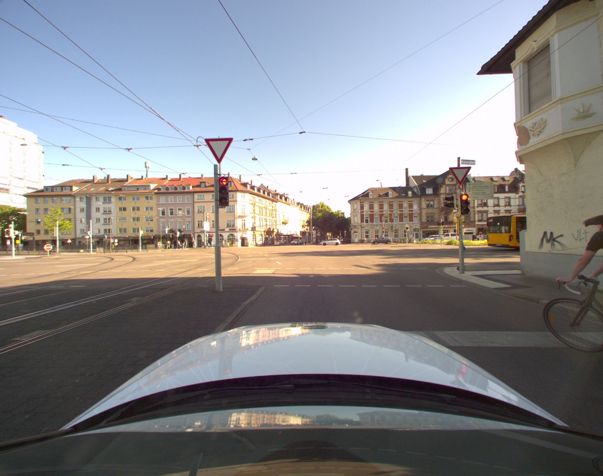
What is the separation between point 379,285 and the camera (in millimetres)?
7017

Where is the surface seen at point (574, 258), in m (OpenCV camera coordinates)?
(3.38, 0.27, 2.84)

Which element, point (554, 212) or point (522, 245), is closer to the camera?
point (554, 212)

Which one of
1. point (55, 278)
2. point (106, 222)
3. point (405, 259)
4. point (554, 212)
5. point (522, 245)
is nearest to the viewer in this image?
point (554, 212)

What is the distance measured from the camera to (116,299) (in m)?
5.60

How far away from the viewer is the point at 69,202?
58942mm

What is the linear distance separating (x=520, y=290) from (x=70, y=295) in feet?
38.9

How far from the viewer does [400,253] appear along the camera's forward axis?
1854cm

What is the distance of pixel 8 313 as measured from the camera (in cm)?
460

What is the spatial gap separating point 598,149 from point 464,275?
480 cm

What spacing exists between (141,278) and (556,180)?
1418 centimetres

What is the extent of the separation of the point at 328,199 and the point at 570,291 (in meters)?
21.4

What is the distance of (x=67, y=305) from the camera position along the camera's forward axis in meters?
5.20

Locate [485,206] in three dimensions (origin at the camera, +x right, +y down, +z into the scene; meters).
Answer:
(45.33, -7.48, 56.97)

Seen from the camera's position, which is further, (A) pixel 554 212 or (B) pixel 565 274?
(A) pixel 554 212

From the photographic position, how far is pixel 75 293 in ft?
20.6

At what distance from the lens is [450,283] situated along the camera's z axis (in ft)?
23.9

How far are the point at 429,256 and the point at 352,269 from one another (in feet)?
29.0

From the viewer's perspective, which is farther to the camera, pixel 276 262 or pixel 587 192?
pixel 276 262

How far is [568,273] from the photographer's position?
2.92 m

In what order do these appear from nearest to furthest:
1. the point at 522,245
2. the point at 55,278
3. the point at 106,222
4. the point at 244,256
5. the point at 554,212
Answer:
the point at 554,212 → the point at 522,245 → the point at 55,278 → the point at 244,256 → the point at 106,222

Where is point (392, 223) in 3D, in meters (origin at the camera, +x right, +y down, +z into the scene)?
(21.85, -3.33, 57.06)

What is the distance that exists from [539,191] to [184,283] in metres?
11.7
